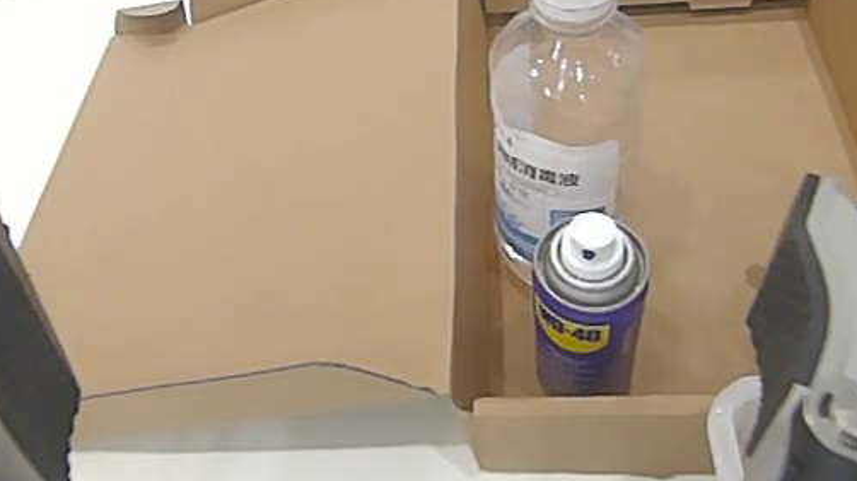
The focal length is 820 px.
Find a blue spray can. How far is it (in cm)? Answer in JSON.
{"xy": [591, 311], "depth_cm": 30.0}
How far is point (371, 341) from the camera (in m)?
0.34
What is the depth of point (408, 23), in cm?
47.2
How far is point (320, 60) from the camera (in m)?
0.48
